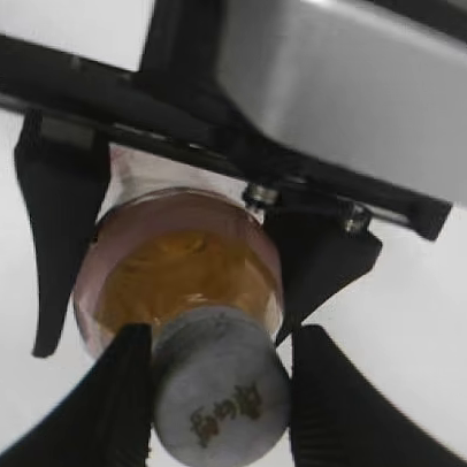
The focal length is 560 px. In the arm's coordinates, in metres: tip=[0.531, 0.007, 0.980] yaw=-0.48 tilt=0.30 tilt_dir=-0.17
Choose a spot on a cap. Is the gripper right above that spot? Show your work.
Cap: pixel (221, 391)
Spot straight below the gripper: (223, 372)
Gap right in the image ≈ -0.004 m
Gap up in the image ≈ 0.004 m
Image right, in the arm's axes = (cos(yaw), sin(yaw)) = (cos(-0.48), sin(-0.48)) = (0.887, -0.462)
Image up, in the arm's axes = (-sin(yaw), cos(yaw)) = (0.462, 0.887)
Move = gap right × image right + gap up × image up = -0.004 × (0.887, -0.462) + 0.004 × (0.462, 0.887) = (-0.002, 0.005) m
Target = tip + move = (0.531, 0.007) + (-0.002, 0.005) = (0.529, 0.012) m
Length of the move = √((-0.002)² + 0.005²) = 0.005 m
Lined up (within 0.02 m)? 0.005 < 0.02, so yes
